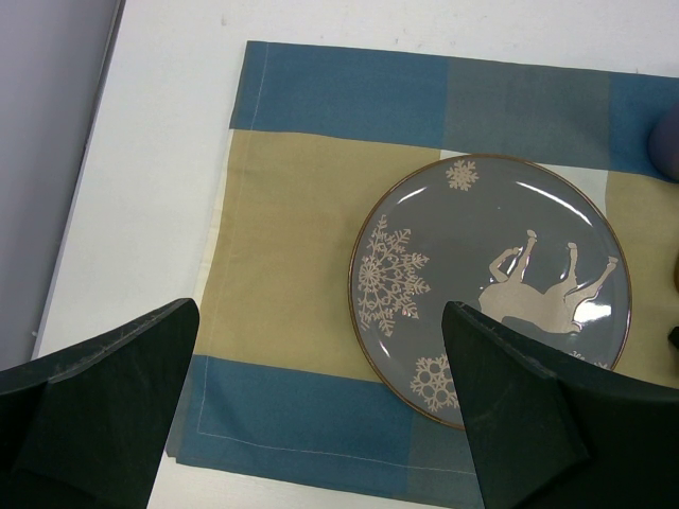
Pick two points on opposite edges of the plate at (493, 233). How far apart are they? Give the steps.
Real size ≈ 21.3 cm
Edge pixels: (355, 331), (611, 231)
Size in the image = √((611 − 355)² + (331 − 231)²) = 275 px
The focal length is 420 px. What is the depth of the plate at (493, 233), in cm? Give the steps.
Distance from the camera = focal length × real size / size in the image = 420 × 21.3 / 275 = 32.5 cm
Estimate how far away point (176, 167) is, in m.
0.362
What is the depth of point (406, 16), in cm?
37.6
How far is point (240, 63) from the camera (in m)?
0.376
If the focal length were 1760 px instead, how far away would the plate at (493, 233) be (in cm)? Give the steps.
Distance from the camera = focal length × real size / size in the image = 1760 × 21.3 / 275 = 136.3 cm
